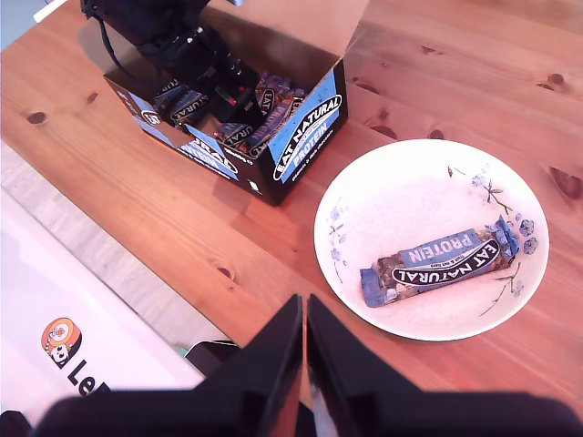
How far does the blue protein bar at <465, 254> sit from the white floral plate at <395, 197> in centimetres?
approximately 9.1cm

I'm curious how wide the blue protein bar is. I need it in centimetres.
approximately 3.9cm

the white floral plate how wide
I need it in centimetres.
approximately 19.1cm

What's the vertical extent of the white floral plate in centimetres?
approximately 3.6cm

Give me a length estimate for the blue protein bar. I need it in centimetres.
approximately 13.3cm

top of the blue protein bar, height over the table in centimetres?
approximately 3.0cm

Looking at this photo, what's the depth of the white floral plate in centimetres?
approximately 40.8cm

